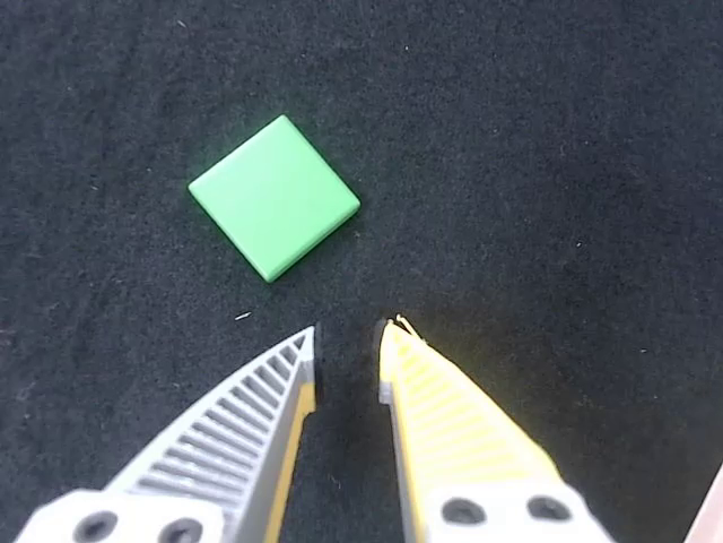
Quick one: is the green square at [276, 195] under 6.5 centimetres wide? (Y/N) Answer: Y
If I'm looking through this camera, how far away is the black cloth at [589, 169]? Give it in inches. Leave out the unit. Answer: 6.2
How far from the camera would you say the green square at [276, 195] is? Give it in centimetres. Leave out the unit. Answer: 14.0
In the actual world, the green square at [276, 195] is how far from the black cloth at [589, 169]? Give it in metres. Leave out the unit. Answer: 0.096
